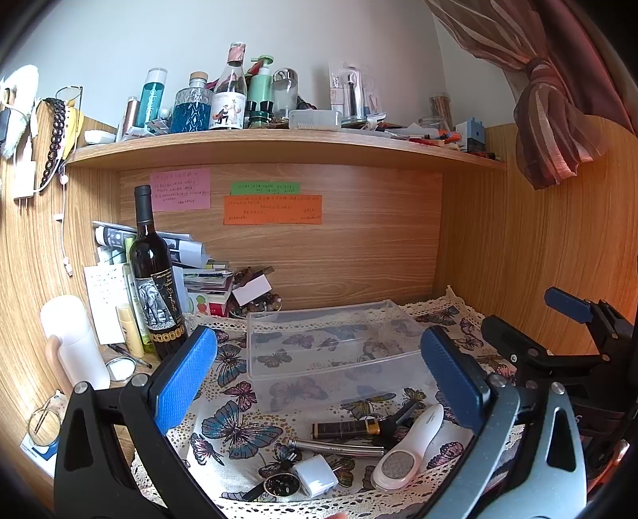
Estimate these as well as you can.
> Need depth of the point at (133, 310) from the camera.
About 13.1 inches.
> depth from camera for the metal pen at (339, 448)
About 8.1 inches.
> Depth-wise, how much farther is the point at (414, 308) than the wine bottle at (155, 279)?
About 9.1 inches.
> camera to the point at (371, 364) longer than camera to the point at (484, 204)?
No.
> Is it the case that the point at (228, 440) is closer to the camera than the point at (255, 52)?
Yes.
